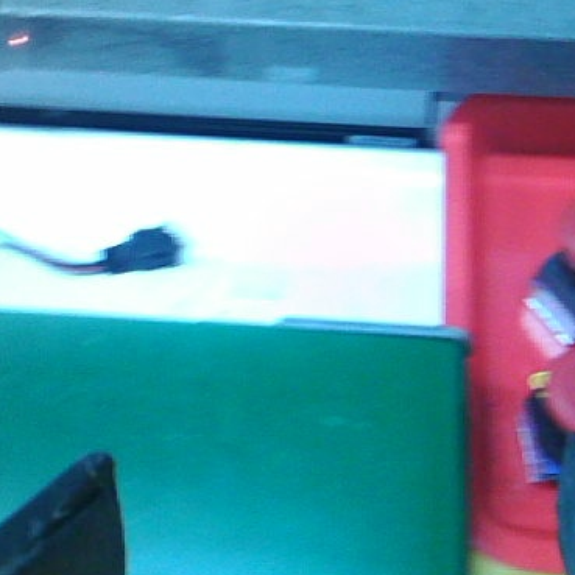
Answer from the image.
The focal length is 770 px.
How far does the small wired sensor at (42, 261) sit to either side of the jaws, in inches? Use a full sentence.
The left/right gap between the gripper fingers and the small wired sensor at (42, 261) measures 6in left.
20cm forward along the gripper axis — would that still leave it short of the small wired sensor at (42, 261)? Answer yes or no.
yes
